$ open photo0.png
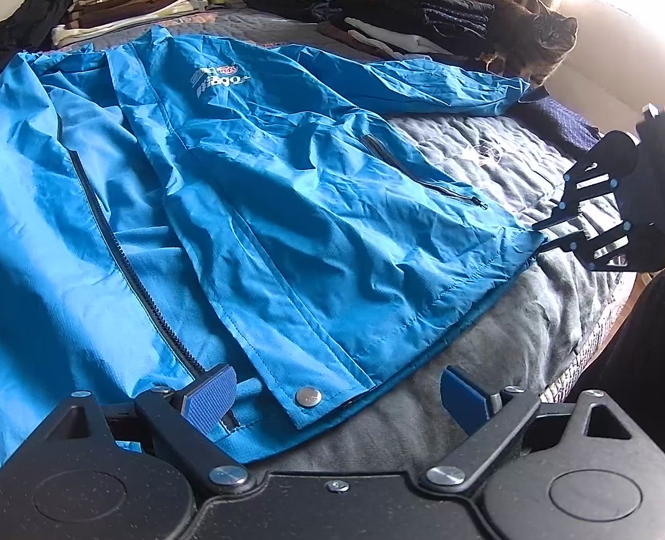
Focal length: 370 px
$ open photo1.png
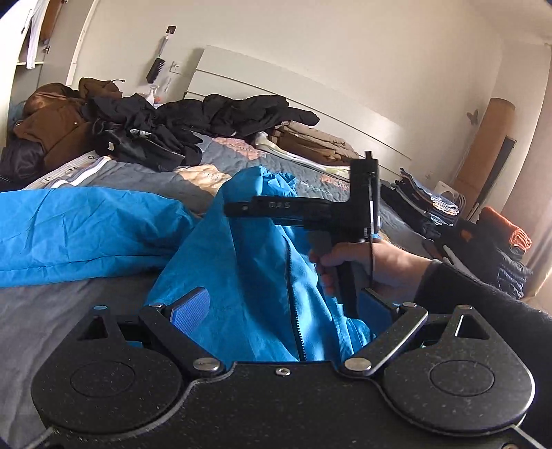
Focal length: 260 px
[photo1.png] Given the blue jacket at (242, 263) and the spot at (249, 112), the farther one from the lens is the spot at (249, 112).
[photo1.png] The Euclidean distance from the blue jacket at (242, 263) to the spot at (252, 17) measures one hundred seventy-seven centimetres.
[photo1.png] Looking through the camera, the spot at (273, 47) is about one hundred forty-three centimetres away.
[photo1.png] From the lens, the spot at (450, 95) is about one hundred sixty-three centimetres away.
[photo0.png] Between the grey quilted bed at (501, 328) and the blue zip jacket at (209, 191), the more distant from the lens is the blue zip jacket.
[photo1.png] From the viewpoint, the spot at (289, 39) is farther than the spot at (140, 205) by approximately one hundred six centimetres.
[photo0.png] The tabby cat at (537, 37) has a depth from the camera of sixty-five centimetres.
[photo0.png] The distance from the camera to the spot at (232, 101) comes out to forty-five centimetres.
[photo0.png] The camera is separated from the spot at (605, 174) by twenty-four centimetres.
